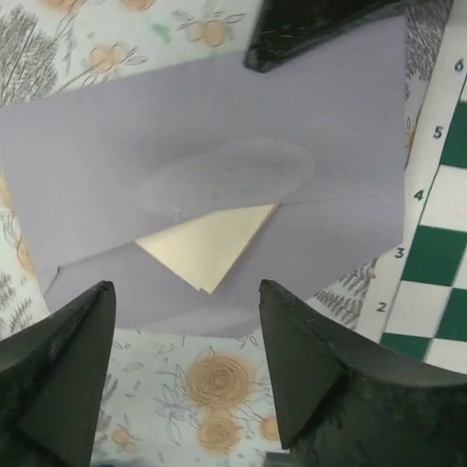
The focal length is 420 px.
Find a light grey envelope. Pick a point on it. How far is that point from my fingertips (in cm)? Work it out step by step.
Where the fingertips would meet: pixel (186, 290), depth: about 14.9 cm
Light grey envelope: pixel (155, 148), depth: about 23.6 cm
Forward = object depth - fingertip depth = 23.6 - 14.9 = 8.7 cm
Right of the fingertips: about -1.8 cm
Down from the fingertips: about -6.9 cm
Straight-line distance = sqrt(forward^2 + right^2 + down^2) = sqrt(8.7^2 + (-1.8)^2 + (-6.9)^2) = 11.2 cm
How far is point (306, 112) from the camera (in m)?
0.235
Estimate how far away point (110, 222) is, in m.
0.246
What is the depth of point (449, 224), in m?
0.258
